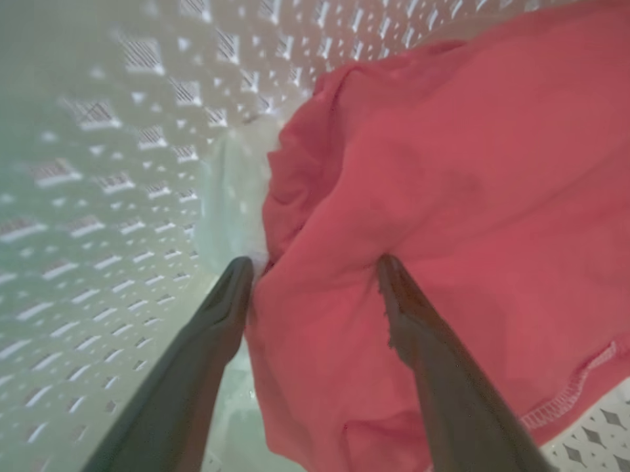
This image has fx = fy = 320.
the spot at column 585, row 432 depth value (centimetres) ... 15.0
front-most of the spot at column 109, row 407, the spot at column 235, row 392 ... spot at column 109, row 407
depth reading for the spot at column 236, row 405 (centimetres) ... 16.5
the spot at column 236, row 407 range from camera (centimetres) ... 16.5
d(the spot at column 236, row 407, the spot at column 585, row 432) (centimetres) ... 17.3
